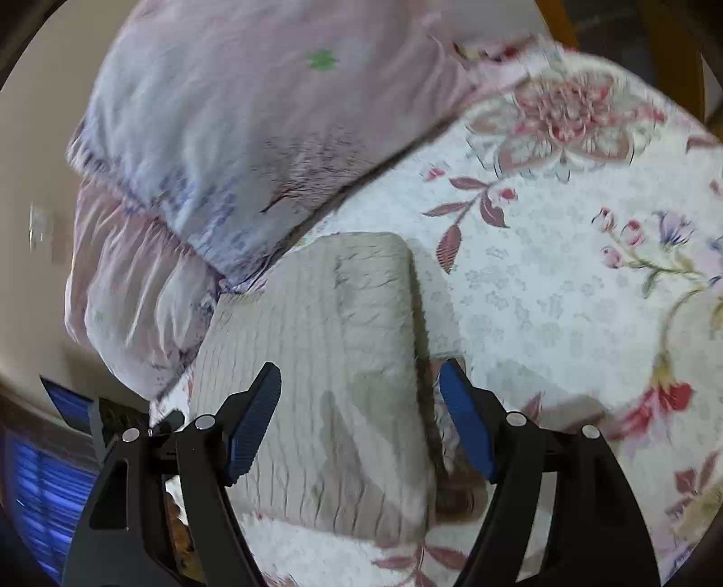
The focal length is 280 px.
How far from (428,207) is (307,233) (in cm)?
16.6

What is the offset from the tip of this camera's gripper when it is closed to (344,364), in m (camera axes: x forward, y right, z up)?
(0.026, -0.010, -0.003)

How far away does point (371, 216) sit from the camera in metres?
0.26

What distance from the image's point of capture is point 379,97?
0.684 ft

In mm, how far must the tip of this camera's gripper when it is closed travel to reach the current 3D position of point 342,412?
32

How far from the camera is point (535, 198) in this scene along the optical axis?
0.516 feet

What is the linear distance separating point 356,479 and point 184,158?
0.33 m

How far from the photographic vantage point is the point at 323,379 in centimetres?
15.9

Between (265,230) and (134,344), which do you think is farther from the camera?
(134,344)

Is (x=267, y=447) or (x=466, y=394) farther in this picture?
(x=267, y=447)

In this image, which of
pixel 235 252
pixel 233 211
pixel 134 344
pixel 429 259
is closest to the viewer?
pixel 429 259

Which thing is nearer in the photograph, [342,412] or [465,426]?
[465,426]

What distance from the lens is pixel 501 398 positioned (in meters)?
0.13

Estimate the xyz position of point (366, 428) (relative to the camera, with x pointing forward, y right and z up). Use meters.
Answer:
(0.130, 0.003, -0.068)

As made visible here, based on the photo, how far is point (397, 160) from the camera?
27.2 centimetres

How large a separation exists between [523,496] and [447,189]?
0.22 meters

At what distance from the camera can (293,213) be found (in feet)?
1.02

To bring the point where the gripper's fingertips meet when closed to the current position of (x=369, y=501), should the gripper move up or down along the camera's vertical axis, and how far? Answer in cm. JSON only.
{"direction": "down", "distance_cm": 6.6}

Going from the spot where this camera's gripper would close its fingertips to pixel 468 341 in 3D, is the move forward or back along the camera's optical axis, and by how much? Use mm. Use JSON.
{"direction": "forward", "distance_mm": 26}

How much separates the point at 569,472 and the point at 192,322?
1.522 feet

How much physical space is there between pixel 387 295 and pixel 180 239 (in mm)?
357

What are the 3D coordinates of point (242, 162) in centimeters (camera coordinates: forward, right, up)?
(24.2, -12.0, 13.3)

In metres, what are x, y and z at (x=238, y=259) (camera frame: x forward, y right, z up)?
(0.341, -0.161, 0.045)

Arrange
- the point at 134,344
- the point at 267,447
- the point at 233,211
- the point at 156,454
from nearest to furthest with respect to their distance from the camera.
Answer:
the point at 156,454, the point at 267,447, the point at 233,211, the point at 134,344

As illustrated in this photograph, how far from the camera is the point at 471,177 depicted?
0.663 feet

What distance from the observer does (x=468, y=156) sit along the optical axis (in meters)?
0.21

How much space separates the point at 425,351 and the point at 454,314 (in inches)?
1.18
